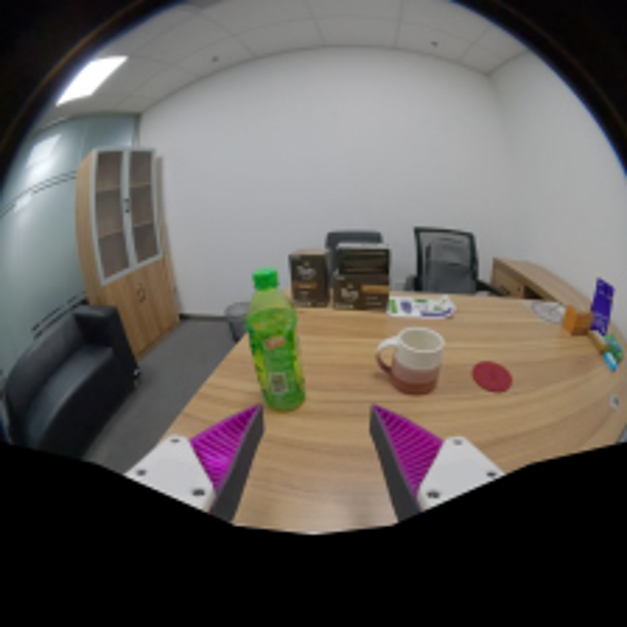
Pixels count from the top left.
Q1. Which is the more faraway one, the small red coaster or the green bottle? Reply in plain English.
A1. The small red coaster is further away.

Q2. the depth at the mug? Report lengths in meters. Reply in plain English.
A2. Around 0.315 m.

Q3. Can you tell whether the green bottle is broader than 0.04 m? Yes or no?
A3. Yes

